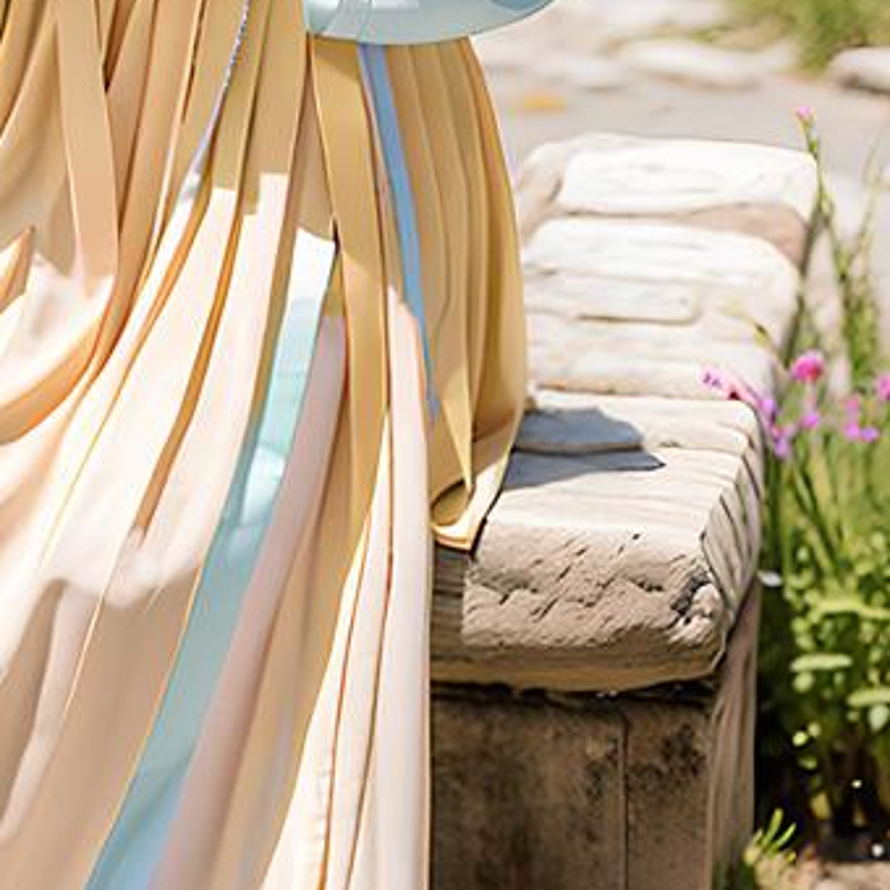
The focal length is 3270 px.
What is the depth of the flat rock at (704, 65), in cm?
608.2
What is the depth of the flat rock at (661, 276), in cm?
377.9
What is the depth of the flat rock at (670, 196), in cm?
408.0
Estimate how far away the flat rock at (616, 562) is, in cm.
304.3
